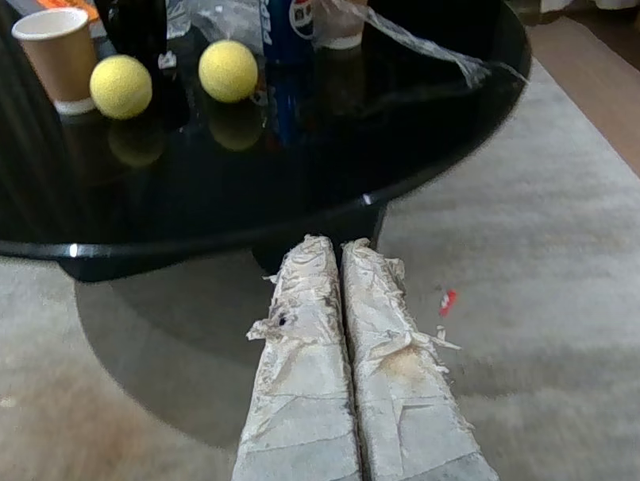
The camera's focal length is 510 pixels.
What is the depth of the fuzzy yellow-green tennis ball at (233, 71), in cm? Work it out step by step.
Actual size ≈ 6.5 cm
Opposite edges: (198, 71), (257, 71)
Size in pixels = 257 - 198 = 59 px
Distance from the camera = focal length · actual size / size in pixels = 510 · 6.5 / 59 = 56.2 cm
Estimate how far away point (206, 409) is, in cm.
81.1
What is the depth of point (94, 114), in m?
0.608
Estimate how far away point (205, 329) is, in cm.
92.0
